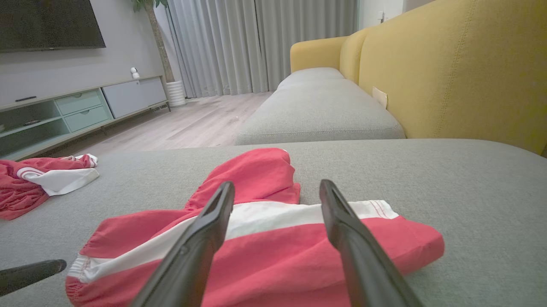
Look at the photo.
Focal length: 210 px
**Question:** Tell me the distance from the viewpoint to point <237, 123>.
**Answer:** 209 cm

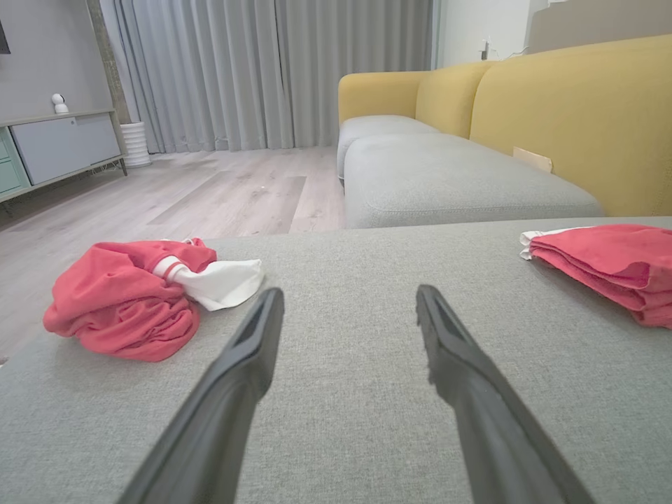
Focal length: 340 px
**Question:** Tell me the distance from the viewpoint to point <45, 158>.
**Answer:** 201 cm

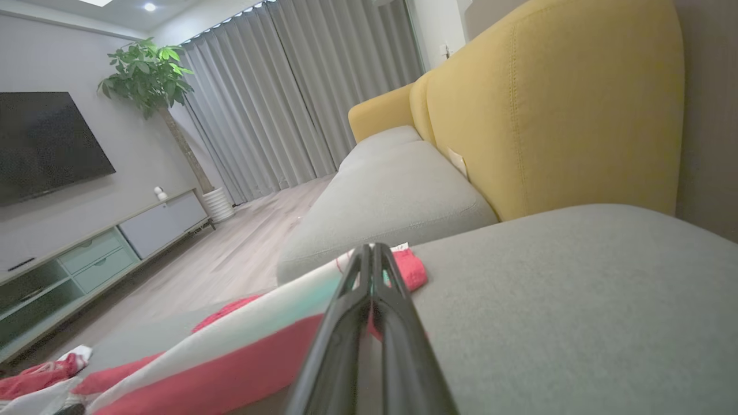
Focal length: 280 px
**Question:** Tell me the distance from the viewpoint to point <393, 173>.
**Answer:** 101 cm

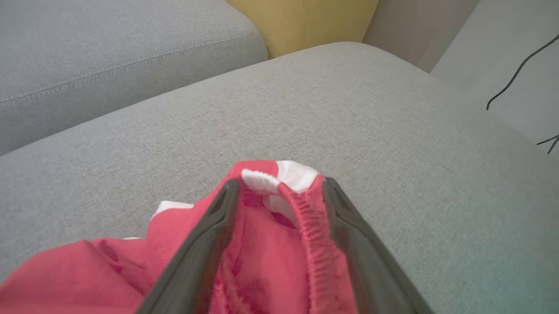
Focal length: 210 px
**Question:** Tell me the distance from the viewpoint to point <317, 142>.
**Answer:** 24 cm

